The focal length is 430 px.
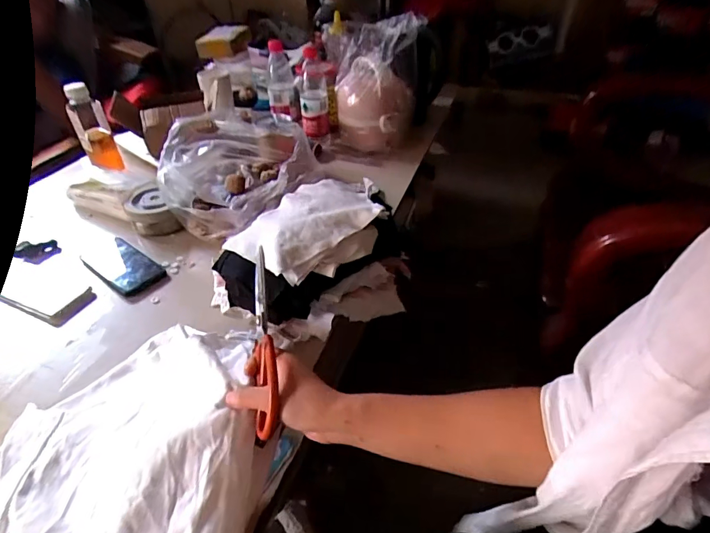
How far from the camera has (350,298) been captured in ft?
2.003

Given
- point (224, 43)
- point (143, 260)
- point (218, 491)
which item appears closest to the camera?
point (218, 491)

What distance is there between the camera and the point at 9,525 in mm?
392

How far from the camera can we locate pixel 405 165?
3.117ft

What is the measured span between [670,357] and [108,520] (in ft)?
1.519

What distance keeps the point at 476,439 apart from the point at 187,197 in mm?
558

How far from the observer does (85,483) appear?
1.365 ft

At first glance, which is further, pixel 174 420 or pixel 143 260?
pixel 143 260

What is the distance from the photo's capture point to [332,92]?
931 mm

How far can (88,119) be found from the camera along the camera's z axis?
0.838m

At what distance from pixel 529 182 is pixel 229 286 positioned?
4.670ft

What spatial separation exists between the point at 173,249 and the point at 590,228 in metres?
0.678

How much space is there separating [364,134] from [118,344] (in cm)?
64.5

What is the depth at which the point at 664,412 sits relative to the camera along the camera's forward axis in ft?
0.820

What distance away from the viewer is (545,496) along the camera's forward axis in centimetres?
33.4

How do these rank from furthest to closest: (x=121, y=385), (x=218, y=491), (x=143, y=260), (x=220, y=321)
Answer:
(x=143, y=260), (x=220, y=321), (x=121, y=385), (x=218, y=491)

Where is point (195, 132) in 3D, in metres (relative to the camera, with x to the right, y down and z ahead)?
(-0.292, -0.246, 0.778)

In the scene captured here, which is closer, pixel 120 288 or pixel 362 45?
pixel 120 288

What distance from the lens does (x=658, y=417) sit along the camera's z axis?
252mm

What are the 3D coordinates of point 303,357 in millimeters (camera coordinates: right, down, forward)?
(-70, 125, 583)

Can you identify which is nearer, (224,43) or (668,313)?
(668,313)

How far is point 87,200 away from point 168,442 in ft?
1.841

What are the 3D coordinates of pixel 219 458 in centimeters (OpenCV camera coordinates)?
(-12.9, 18.2, 40.4)
